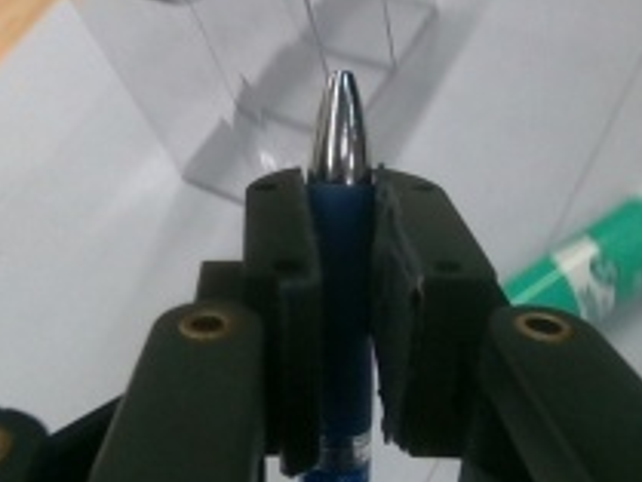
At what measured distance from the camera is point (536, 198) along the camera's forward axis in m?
0.239

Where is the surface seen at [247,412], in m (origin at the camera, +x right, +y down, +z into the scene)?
(-0.007, 0.017, 0.065)

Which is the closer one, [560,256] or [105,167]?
[560,256]

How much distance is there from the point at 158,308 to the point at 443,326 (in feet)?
0.602

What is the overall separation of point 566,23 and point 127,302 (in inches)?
8.23

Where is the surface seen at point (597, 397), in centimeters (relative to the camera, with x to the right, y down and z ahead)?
(2.8, 1.6, 6.8)

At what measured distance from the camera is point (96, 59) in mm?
342

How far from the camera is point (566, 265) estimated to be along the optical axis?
197 mm

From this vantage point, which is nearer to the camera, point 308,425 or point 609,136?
point 308,425

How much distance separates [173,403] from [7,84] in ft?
1.103

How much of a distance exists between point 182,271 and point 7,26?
0.257 meters

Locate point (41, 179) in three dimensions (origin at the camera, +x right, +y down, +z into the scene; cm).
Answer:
(-12.9, -2.8, 30.4)

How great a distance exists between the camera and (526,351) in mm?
76

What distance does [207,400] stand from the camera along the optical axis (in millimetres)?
66

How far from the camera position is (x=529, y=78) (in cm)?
27.0

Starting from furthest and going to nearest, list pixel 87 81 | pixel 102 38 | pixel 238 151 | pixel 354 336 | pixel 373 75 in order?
pixel 87 81, pixel 373 75, pixel 238 151, pixel 102 38, pixel 354 336

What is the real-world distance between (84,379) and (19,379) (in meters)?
0.028

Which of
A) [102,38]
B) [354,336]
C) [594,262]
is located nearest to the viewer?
[354,336]

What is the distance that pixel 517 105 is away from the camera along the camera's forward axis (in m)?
0.264

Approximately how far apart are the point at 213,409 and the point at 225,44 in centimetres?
14.8

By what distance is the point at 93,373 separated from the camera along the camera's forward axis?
240 millimetres

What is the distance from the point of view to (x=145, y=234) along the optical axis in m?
0.271

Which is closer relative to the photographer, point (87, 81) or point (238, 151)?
point (238, 151)
